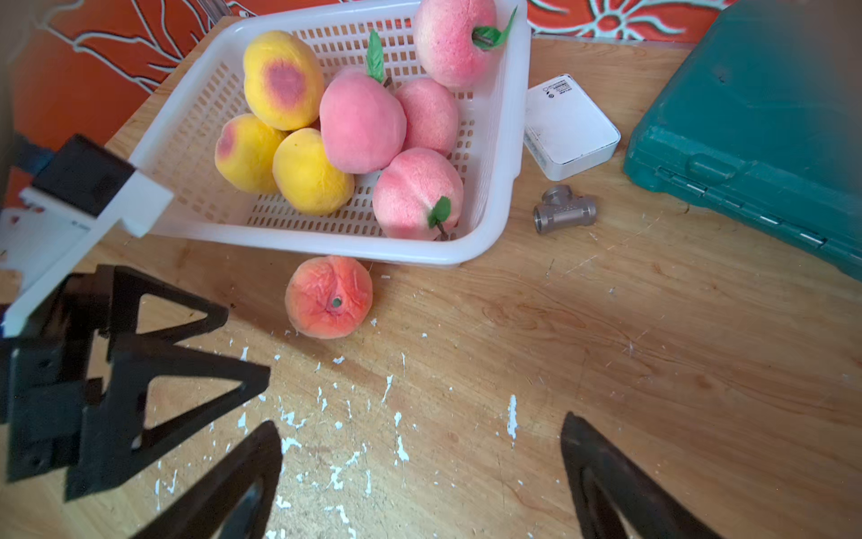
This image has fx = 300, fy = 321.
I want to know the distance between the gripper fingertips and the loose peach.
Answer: 16.1 cm.
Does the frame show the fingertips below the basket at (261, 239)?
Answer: Yes.
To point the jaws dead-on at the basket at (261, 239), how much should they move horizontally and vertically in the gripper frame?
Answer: Left by 11.7 cm, up by 0.6 cm.
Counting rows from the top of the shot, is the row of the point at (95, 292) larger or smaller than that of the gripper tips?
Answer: Smaller.
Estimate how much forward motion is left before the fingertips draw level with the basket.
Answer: 13.7 cm.
